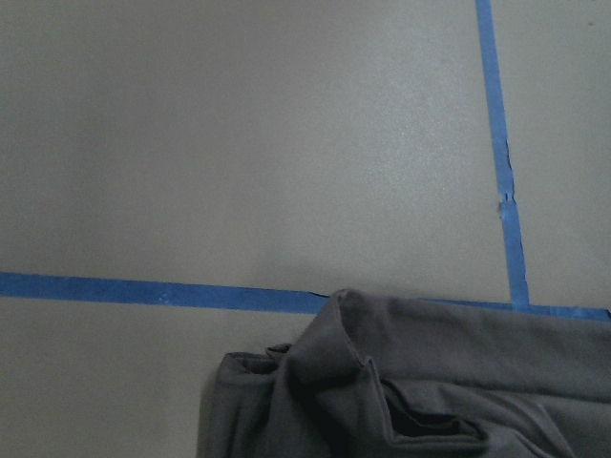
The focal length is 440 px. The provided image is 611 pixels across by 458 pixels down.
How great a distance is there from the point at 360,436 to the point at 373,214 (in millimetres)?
101

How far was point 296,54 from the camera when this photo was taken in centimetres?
24.0

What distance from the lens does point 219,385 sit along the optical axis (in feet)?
0.598

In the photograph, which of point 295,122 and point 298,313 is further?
point 295,122

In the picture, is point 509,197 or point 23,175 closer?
point 23,175

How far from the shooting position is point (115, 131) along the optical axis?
21.3cm

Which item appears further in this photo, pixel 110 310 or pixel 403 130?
pixel 403 130

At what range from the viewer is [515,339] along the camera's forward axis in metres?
0.208

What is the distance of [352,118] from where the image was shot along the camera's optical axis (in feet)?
0.766

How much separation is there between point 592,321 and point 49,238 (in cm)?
25.7

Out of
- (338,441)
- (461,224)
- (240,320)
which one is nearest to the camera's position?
(338,441)

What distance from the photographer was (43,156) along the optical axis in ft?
0.670

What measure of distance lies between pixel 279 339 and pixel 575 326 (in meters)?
0.144

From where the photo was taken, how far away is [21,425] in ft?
0.562

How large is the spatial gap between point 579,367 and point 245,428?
15.8 cm

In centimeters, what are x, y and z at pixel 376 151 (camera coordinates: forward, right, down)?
(23.0, 3.7, -4.2)

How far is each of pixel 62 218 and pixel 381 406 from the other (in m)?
0.158

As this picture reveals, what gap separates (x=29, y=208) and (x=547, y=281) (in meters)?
0.248

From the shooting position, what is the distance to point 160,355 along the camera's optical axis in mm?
186

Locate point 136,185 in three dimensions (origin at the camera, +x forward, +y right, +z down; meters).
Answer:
(0.207, -0.079, -0.021)

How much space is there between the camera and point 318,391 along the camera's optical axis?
17.5 cm

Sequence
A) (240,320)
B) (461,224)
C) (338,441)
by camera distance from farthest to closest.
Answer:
(461,224) → (240,320) → (338,441)

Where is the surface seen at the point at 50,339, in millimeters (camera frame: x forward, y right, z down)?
(182, -105, 44)
